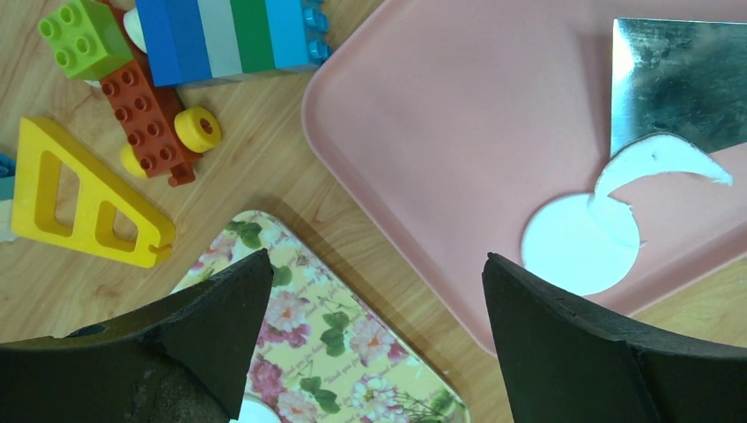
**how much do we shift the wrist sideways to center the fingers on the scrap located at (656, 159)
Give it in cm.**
Close to 14.1 centimetres to the right.

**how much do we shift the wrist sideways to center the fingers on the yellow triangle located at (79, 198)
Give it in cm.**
Close to 21.5 centimetres to the left.

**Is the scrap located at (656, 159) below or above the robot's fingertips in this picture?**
In the picture, the scrap located at (656, 159) is above the robot's fingertips.

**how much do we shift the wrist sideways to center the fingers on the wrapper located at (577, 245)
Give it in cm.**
Close to 11.5 centimetres to the right.

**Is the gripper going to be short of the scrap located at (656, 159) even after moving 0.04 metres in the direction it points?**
Yes

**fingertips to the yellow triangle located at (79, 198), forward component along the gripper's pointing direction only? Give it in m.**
0.098 metres or so.

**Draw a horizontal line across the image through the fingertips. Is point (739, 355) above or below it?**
In the image, point (739, 355) is below the fingertips.

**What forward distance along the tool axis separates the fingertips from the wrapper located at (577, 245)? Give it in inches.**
About 1.7 inches along the axis.

